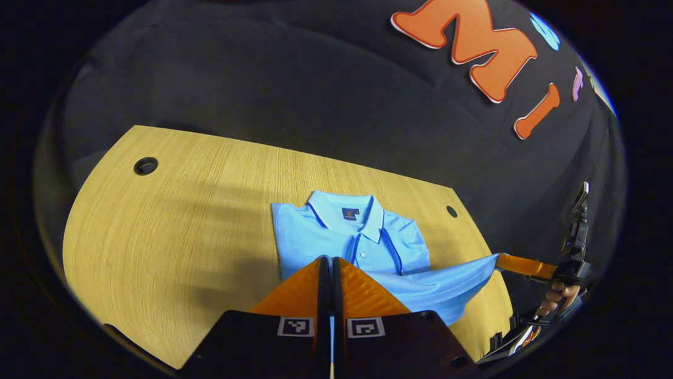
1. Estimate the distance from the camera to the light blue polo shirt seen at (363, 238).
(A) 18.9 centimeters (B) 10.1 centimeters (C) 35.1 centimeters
C
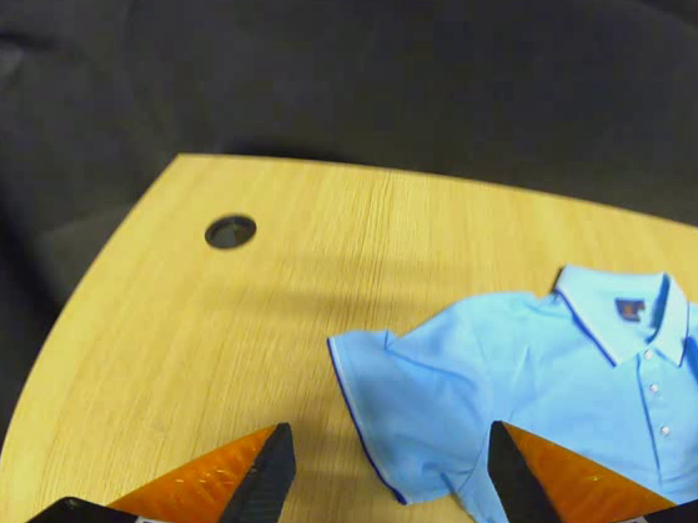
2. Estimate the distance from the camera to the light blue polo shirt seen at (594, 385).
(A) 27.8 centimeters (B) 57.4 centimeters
A
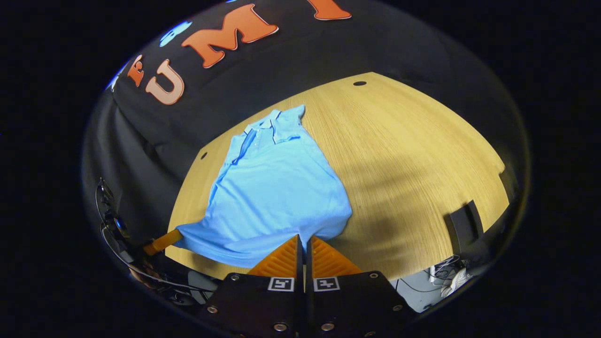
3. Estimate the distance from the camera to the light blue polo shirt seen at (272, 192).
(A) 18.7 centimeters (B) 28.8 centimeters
B
